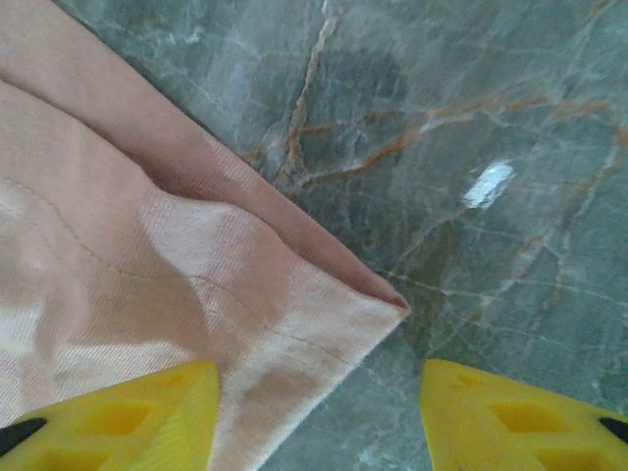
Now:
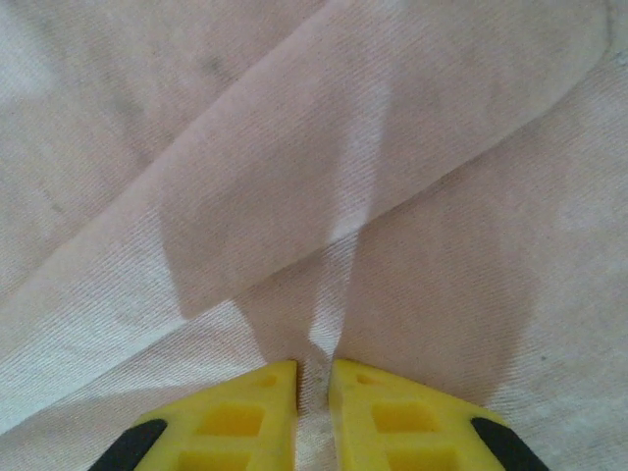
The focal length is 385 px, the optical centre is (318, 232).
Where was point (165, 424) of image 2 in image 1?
on the gripper
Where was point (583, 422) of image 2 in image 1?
out of view
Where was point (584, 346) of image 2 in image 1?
out of view
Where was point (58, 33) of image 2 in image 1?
out of view
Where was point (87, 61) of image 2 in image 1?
out of view
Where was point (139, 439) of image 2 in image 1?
on the gripper
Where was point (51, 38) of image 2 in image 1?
out of view
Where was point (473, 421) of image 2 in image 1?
on the gripper
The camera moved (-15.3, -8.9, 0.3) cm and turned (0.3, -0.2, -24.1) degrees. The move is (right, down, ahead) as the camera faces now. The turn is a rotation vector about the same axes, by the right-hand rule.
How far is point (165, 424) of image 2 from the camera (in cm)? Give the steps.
In image 1: it moves with the camera, so can't triangulate
Depth ≈ 6.2 cm
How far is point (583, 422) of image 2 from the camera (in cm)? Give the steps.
In image 1: out of view, so can't triangulate
Depth ≈ 9.9 cm
